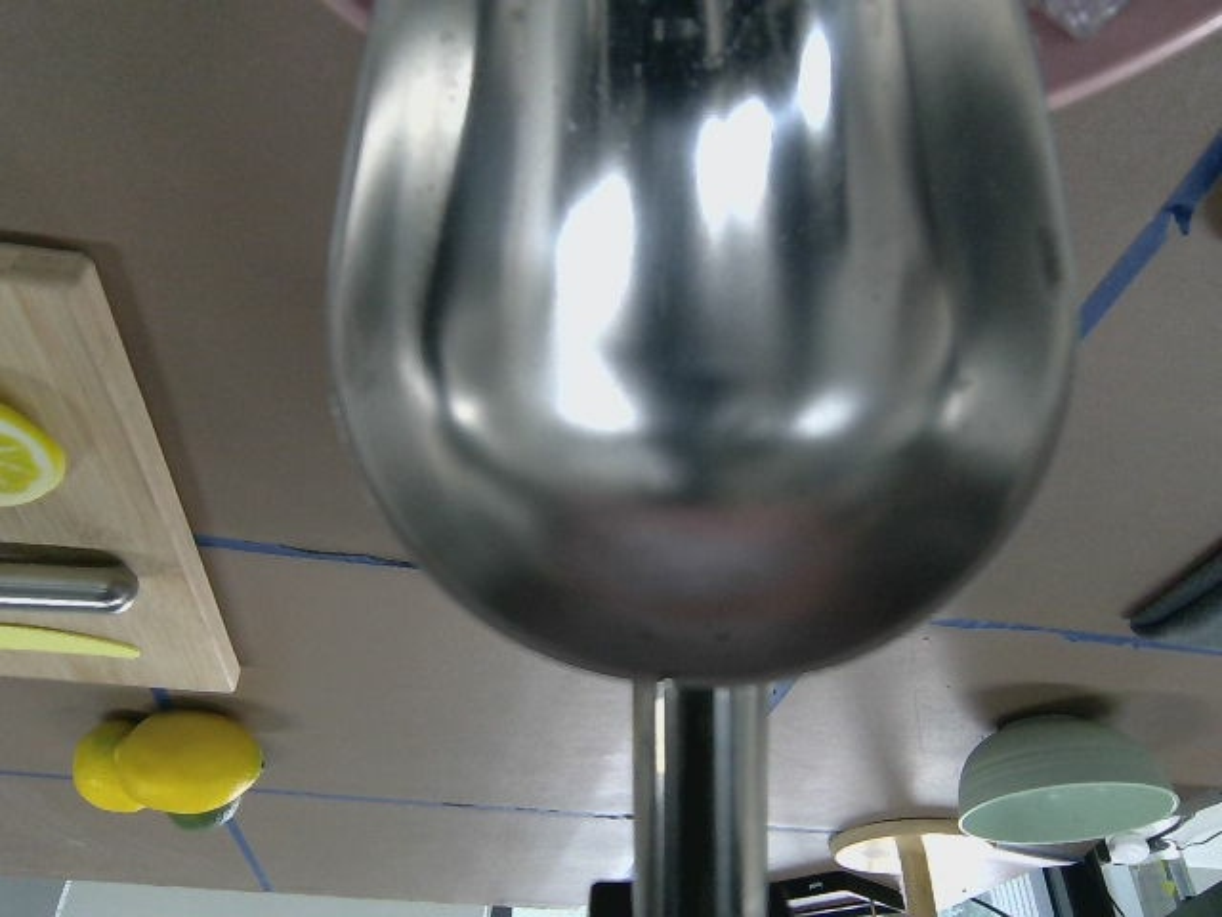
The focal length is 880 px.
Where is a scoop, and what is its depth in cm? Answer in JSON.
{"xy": [701, 329], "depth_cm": 8.0}
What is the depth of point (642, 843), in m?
0.103
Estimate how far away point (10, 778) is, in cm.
72.5
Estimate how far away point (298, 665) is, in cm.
54.2
